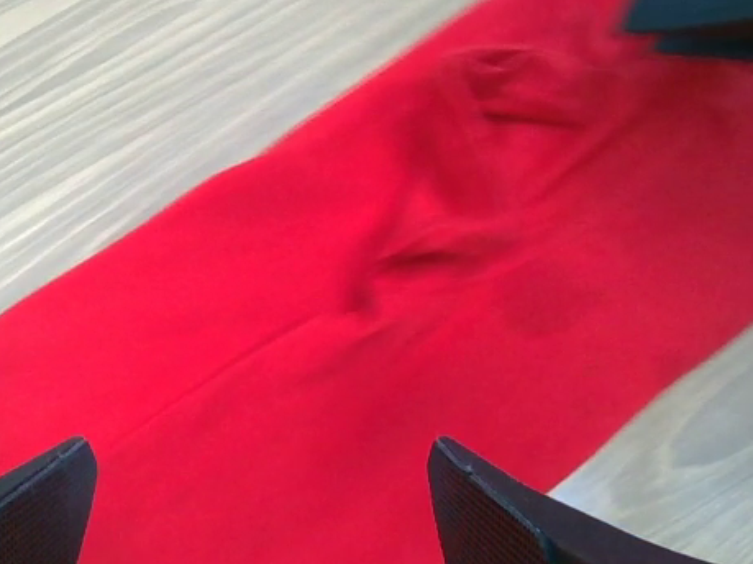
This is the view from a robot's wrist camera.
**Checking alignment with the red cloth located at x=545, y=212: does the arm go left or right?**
right

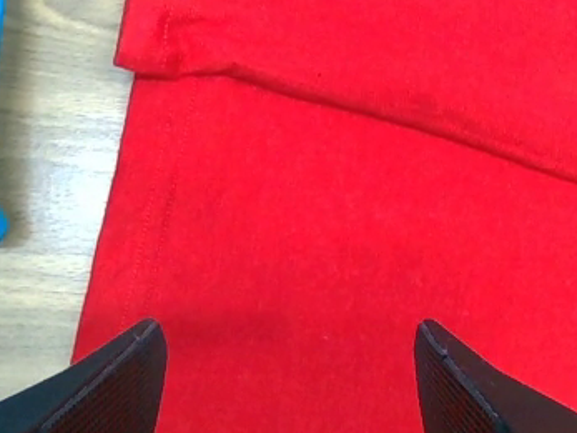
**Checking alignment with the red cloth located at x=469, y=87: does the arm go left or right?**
right

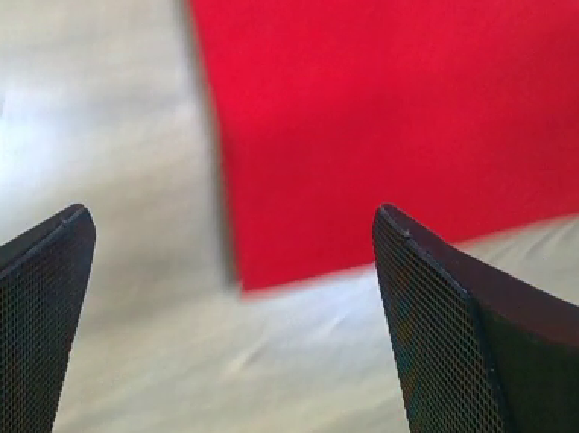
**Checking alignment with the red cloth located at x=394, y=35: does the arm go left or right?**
right

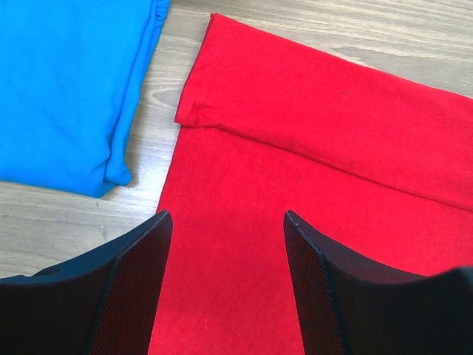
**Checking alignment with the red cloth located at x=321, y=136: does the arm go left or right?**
right

